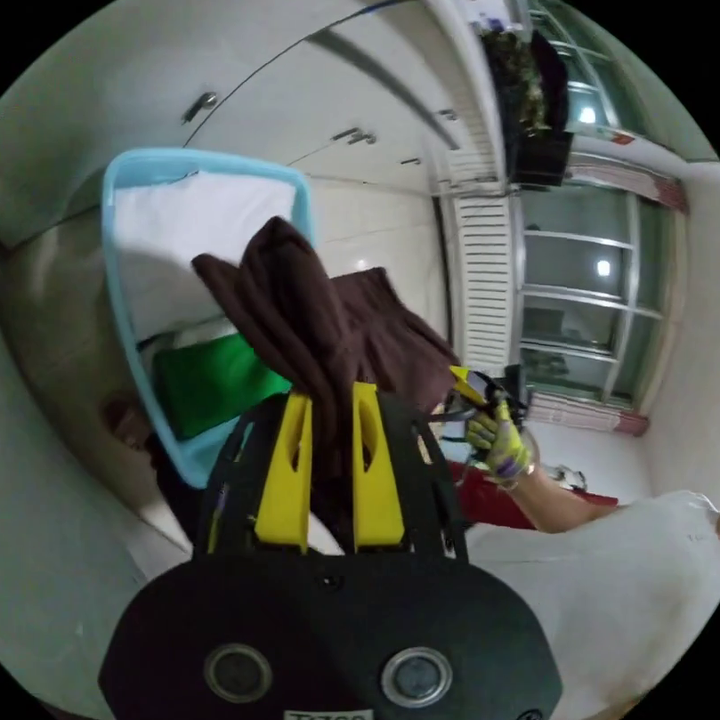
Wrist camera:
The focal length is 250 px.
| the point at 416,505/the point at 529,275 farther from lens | The point at 529,275 |
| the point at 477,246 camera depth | 1.9m |
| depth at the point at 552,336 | 2.2m |
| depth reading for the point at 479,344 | 2.2m |
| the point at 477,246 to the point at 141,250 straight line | 2.2m |
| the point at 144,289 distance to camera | 0.3m |
